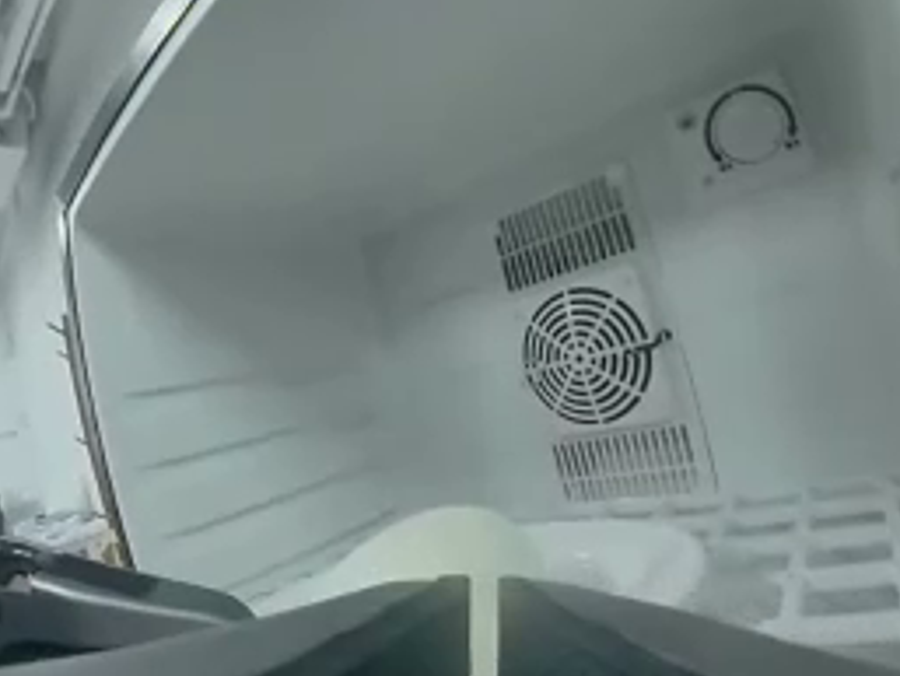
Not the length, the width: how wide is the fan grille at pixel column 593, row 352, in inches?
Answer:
I'd put it at 3.2 inches.
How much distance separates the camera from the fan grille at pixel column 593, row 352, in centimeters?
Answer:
The depth is 29.1 centimeters.
